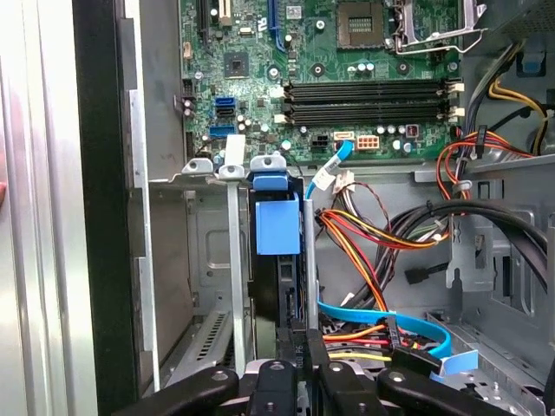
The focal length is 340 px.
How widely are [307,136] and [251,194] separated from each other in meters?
0.151

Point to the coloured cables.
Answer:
(394, 243)

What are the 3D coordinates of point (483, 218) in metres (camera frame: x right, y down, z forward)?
(0.161, 0.005, 0.266)

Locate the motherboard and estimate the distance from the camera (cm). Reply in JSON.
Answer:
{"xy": [347, 78], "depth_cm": 30.3}

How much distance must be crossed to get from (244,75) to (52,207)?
223mm

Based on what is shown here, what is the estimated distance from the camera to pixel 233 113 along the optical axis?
298mm

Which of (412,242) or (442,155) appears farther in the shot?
(442,155)

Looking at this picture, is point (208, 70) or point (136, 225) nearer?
point (136, 225)

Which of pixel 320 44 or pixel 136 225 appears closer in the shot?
pixel 136 225

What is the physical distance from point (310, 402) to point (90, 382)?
0.314 m

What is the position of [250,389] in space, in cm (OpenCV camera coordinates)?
(-0.9, 5.5, 10.6)

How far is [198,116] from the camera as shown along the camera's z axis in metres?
0.305

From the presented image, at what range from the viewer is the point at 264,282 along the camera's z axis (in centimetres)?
17.4

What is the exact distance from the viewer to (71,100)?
0.323 metres

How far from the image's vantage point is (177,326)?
25.9 cm

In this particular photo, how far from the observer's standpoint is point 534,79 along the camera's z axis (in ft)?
1.023

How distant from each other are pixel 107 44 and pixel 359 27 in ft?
0.754

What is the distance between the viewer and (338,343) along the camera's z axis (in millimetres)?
170

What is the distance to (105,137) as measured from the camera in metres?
0.150
